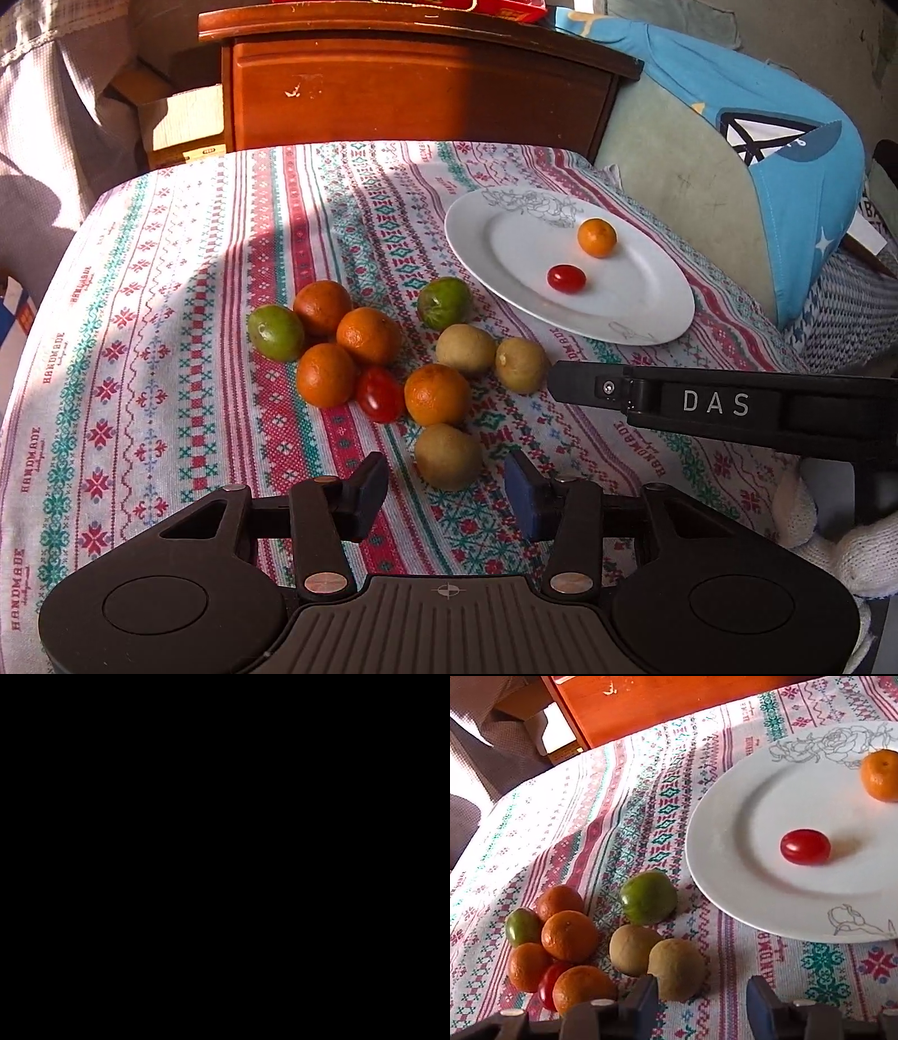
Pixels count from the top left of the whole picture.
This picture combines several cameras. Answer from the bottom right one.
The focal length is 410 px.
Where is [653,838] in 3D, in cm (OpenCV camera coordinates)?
(-1.5, -1.5, 30.0)

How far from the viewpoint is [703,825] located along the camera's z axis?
0.26m

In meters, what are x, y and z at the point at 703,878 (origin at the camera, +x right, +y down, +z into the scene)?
(0.016, 0.011, 0.222)

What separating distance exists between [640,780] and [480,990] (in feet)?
0.75

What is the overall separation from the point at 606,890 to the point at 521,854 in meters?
0.14

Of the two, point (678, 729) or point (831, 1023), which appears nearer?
point (831, 1023)

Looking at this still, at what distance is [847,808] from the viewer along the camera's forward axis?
0.23 m

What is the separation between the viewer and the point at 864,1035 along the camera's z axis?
7.8cm

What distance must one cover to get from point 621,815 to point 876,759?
0.675 feet

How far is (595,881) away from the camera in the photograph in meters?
0.29

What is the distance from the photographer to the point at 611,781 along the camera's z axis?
40.5 cm

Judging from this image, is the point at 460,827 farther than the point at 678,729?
Yes

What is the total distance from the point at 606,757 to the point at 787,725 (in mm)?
196

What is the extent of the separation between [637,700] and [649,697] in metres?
0.01

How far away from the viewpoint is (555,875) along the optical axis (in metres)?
0.32

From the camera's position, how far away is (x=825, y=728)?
0.29 m

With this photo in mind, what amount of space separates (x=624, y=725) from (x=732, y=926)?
0.32m

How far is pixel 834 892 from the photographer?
0.620 ft

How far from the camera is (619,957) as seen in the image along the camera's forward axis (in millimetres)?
202

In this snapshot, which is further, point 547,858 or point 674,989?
point 547,858

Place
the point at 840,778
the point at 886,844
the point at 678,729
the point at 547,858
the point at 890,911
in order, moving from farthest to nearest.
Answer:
1. the point at 678,729
2. the point at 547,858
3. the point at 840,778
4. the point at 886,844
5. the point at 890,911

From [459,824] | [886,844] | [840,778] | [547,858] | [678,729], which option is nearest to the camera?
[886,844]

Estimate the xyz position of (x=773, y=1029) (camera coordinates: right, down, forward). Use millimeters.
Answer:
(23, 40, 90)
